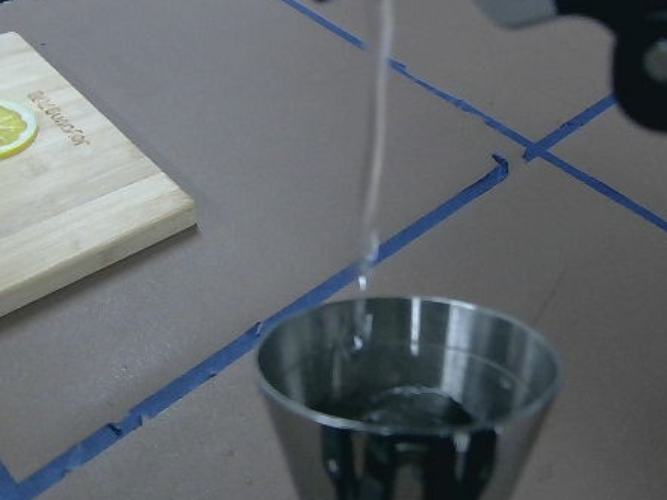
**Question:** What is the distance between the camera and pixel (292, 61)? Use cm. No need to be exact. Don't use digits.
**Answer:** Fifty-six centimetres.

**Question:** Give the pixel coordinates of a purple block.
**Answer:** Can't see any purple block.

